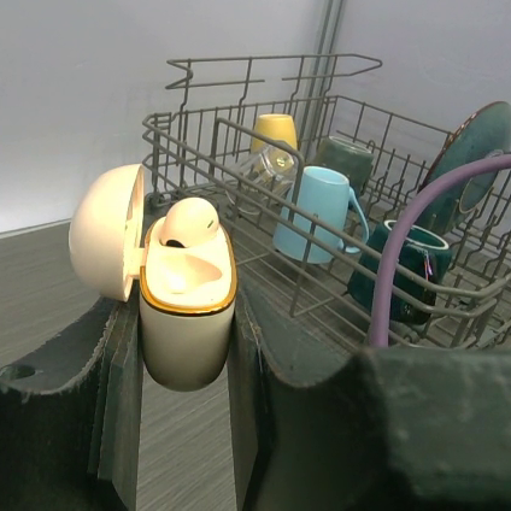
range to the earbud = 0.123 m.
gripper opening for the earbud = 0.015 m.
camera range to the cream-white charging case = 0.108 m.
